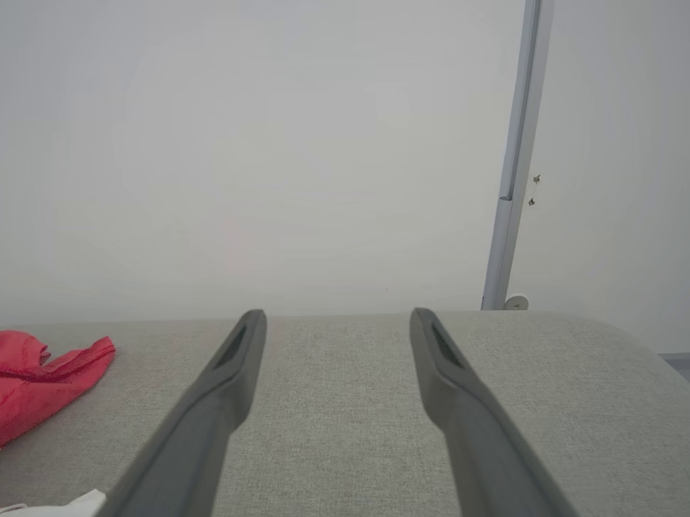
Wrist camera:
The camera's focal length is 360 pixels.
Q1. Need the camera-distance difference: the surface at (79,238) minus the surface at (337,427). (Unit: inches) Round it.
A1. 10 inches.

Q2. Need the camera-distance difference: the surface at (348,184) minus the surface at (187,429). (Unit: inches) Round it.
A2. 19 inches.

Q3. Estimate the distance from the camera to the surface at (573,43). (Unit: inches) Round it.
A3. 21 inches.

Q4. Please determine how far apart the surface at (348,184) and the surface at (245,276) are. (Unit: inches) Round it.
A4. 9 inches.

Q5. depth of the surface at (688,51)
(Unit: inches) Round it.
A5. 21 inches.

Q6. Is the surface at (245,276) less than 9.5 inches away from where the picture was taken? Return a boolean.
A6. False

Q7. Estimate the true distance between the surface at (337,427) and the surface at (79,238). (Unit: inches) Round it.
A7. 21 inches.

